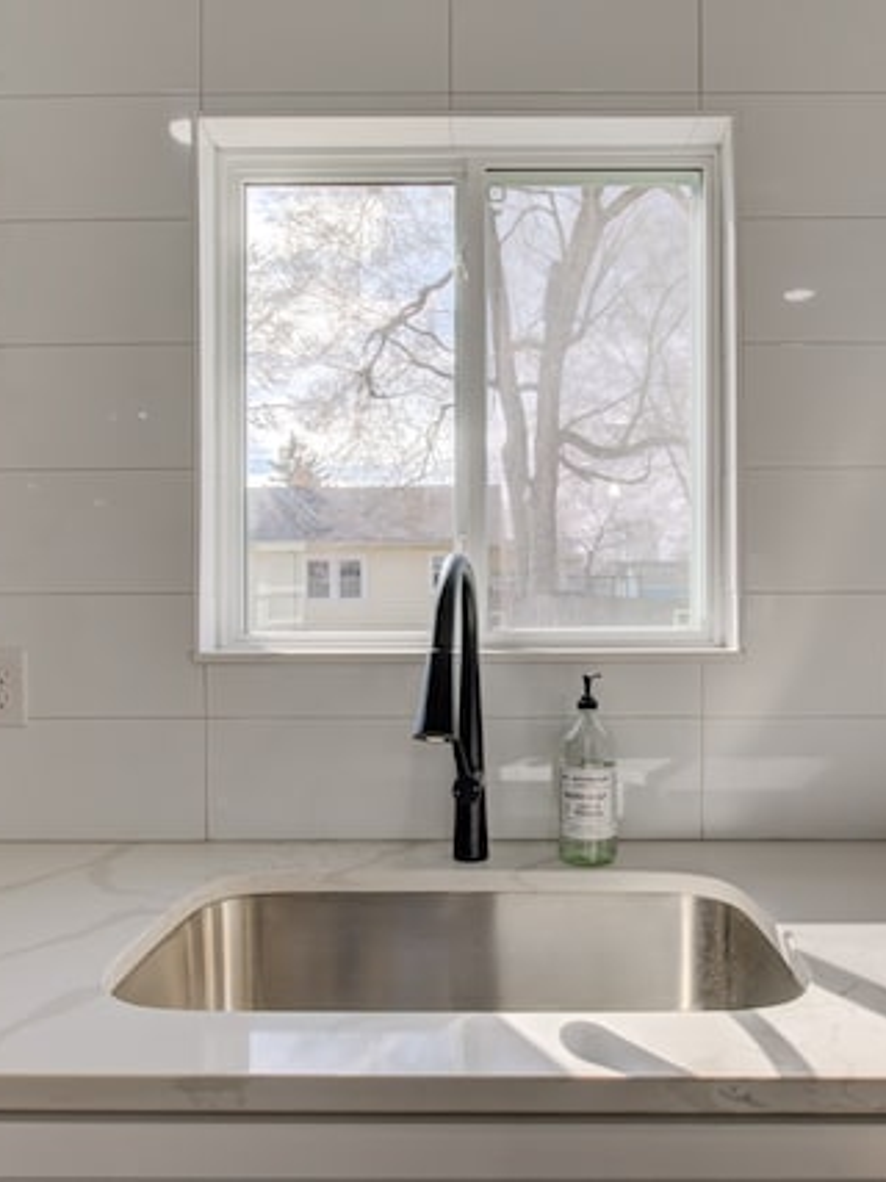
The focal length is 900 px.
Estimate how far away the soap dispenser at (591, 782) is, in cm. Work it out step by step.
Opposite edges: (588, 672), (588, 867)
True size ~ 25.3 cm
Apparent size = 867 - 672 = 195 px
Depth = focal length * true size / apparent size = 900 * 25.3 / 195 = 116.8 cm
